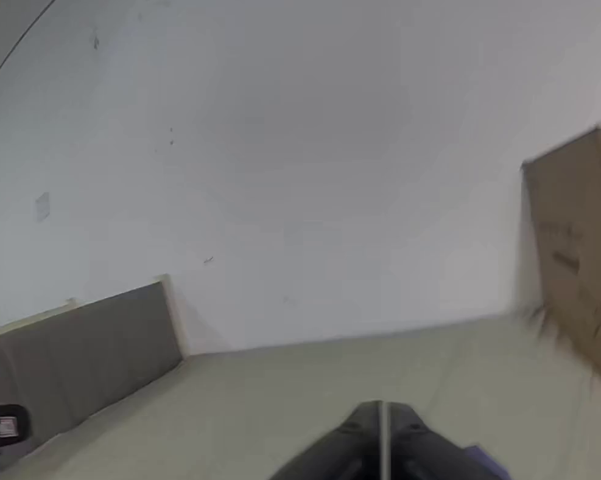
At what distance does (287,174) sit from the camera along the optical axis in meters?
1.302

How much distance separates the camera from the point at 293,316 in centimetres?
134.1

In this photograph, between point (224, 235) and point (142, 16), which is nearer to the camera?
point (224, 235)

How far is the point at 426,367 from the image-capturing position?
829 millimetres

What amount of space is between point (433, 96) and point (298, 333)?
1.019m

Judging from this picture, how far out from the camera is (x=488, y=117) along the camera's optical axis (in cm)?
100.9

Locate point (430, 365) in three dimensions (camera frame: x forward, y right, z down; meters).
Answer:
(0.830, 0.336, 0.335)

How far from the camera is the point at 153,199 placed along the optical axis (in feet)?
5.136

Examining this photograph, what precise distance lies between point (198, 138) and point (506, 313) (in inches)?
55.41

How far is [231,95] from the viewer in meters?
1.370

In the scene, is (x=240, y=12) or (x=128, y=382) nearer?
(x=128, y=382)

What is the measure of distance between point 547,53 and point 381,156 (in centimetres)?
73.0

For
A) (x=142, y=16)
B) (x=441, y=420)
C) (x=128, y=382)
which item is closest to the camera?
(x=441, y=420)

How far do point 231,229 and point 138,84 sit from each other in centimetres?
95.5

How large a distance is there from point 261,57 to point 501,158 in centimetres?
100.8

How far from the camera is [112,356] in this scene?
3.763ft

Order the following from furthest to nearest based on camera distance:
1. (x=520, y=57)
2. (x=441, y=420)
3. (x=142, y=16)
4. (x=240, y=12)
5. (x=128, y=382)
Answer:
(x=142, y=16) > (x=240, y=12) > (x=128, y=382) > (x=520, y=57) > (x=441, y=420)

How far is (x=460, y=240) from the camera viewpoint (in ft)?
3.553

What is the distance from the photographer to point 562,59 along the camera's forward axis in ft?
2.859

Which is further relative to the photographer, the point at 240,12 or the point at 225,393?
the point at 240,12

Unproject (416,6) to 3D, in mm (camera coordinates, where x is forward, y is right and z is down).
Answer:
(1060, 378, -882)

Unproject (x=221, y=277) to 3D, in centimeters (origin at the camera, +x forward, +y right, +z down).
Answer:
(145.0, -33.5, 15.2)

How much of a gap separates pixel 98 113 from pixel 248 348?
1514mm
